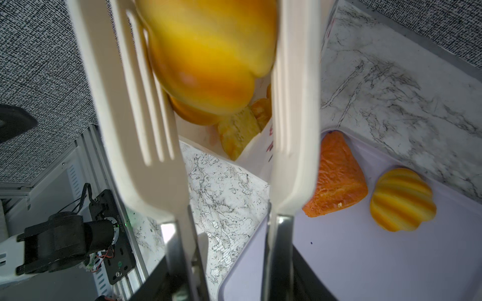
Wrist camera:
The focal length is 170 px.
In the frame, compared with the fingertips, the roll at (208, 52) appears higher.
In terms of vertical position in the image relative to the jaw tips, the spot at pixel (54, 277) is further down.
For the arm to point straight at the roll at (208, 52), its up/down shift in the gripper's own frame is 9 cm up.
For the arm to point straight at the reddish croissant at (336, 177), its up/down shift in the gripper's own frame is 8 cm down.
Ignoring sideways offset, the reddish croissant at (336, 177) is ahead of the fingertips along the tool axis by 15 cm.
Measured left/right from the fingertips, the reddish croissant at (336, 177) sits 16 cm to the right.
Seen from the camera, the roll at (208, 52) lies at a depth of 7 cm.
